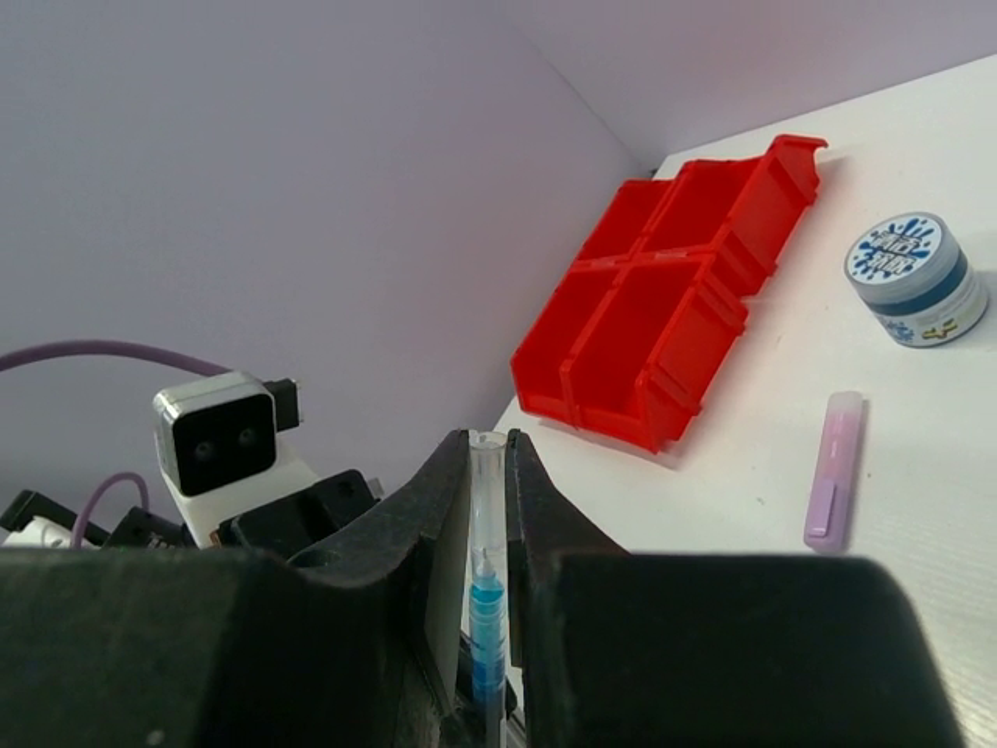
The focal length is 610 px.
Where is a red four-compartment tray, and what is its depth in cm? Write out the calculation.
Location: (628, 343)
Edges: (582, 427), (727, 160)
Size in the image = sqrt((727 - 582)^2 + (427 - 160)^2) = 304 px
Physical size: about 33.3 cm
Distance from the camera = focal length * physical size / size in the image = 610 * 33.3 / 304 = 66.8 cm
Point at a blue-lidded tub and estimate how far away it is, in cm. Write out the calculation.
Location: (908, 268)
Edges: (879, 225), (954, 338)
Size in the image = sqrt((954 - 879)^2 + (338 - 225)^2) = 136 px
Physical size: about 9.0 cm
Distance from the camera = focal length * physical size / size in the image = 610 * 9.0 / 136 = 40.4 cm
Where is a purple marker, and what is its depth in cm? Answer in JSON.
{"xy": [829, 510], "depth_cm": 38.9}
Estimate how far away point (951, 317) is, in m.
0.397
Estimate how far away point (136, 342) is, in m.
0.660
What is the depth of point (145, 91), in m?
0.646
